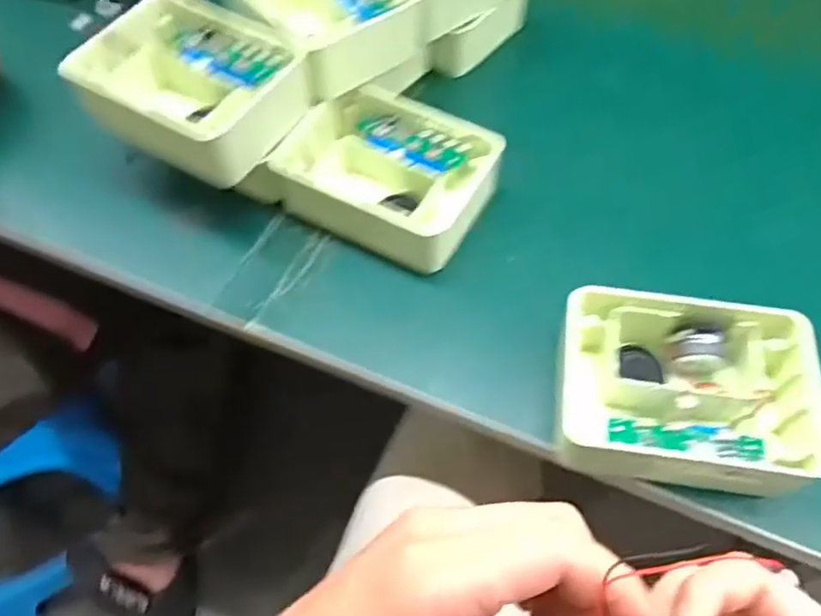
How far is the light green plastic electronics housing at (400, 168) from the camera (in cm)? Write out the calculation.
Endpoints: (294, 127), (480, 214)
True size ≈ 15.5 cm
Size in the image = √((480 - 294)² + (214 - 127)²) = 205 px
Focal length ≈ 630 px
Depth = focal length × true size / size in the image = 630 × 15.5 / 205 = 47.6 cm
